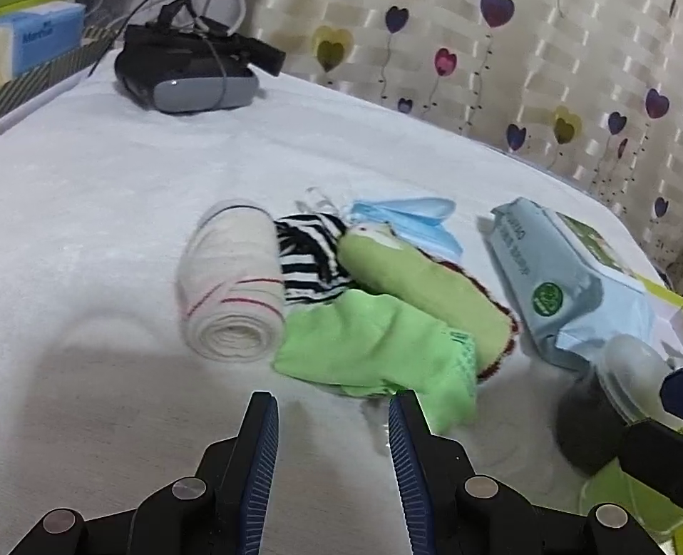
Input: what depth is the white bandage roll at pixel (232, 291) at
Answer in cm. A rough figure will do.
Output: 18 cm
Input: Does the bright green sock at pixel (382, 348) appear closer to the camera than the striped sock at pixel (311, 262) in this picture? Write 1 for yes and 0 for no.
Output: 1
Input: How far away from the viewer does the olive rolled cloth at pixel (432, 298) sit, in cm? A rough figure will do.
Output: 23 cm
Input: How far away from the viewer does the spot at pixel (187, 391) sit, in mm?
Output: 180 mm
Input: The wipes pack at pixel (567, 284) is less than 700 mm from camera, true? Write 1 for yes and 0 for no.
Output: 1
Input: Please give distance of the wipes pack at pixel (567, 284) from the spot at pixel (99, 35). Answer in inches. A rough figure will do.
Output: 24 in
